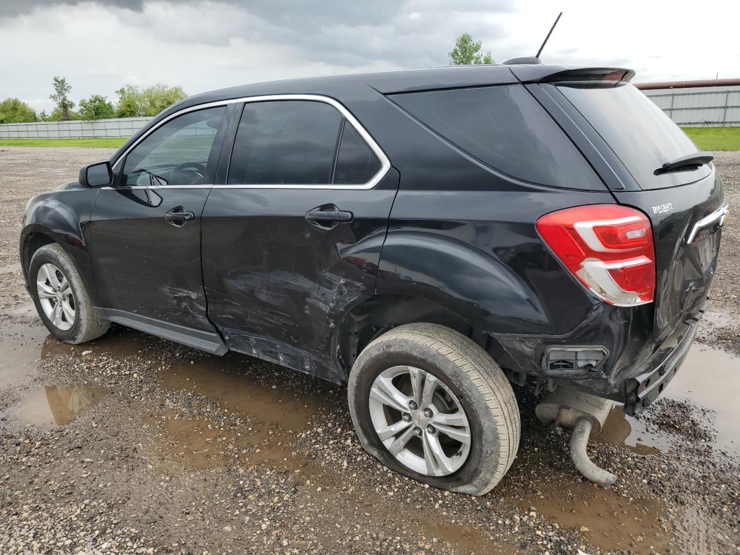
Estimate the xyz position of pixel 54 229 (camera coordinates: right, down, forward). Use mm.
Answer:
(-2317, -350, 4016)

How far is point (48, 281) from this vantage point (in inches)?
170

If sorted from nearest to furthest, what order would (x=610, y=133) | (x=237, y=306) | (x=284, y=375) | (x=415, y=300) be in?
(x=610, y=133), (x=415, y=300), (x=237, y=306), (x=284, y=375)

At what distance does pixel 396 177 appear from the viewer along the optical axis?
250 cm

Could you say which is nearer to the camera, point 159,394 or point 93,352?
point 159,394

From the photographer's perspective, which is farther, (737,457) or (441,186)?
(737,457)

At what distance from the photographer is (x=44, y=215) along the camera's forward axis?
409 cm

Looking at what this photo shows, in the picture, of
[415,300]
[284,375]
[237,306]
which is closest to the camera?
[415,300]

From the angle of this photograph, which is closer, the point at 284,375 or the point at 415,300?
the point at 415,300

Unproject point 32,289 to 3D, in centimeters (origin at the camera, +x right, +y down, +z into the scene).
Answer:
(-274, 10, 444)

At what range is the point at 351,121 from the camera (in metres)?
2.67

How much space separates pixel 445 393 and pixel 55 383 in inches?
111

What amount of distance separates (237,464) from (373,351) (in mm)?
978

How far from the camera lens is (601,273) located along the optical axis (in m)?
2.05

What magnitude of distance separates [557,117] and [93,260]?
3.20 meters

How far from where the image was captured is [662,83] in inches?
1336

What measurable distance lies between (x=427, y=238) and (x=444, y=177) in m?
0.28

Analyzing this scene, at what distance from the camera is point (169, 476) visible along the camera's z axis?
2758 millimetres

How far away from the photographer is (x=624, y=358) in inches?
84.5

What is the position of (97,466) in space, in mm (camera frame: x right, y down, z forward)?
(-1416, 984, 2840)

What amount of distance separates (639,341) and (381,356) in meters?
1.09

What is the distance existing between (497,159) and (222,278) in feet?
5.54

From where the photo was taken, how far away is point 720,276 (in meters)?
5.66
